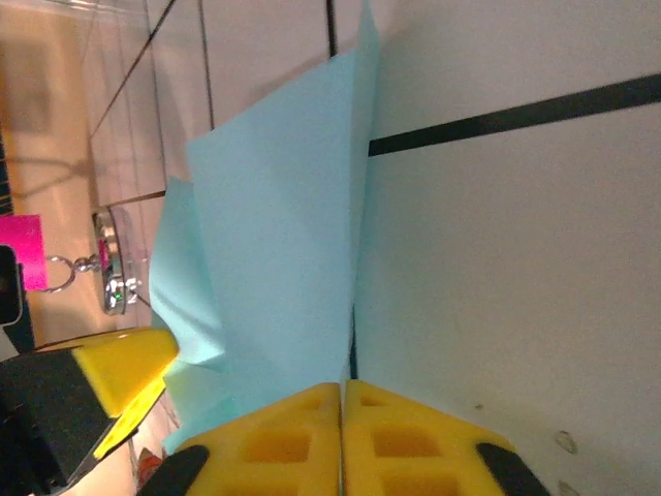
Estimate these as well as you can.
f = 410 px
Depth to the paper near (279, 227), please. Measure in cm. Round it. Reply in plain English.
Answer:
Approximately 14 cm.
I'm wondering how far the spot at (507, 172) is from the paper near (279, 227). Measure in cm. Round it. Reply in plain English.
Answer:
approx 8 cm
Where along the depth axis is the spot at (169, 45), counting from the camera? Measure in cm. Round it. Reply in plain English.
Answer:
I'd say 23 cm.
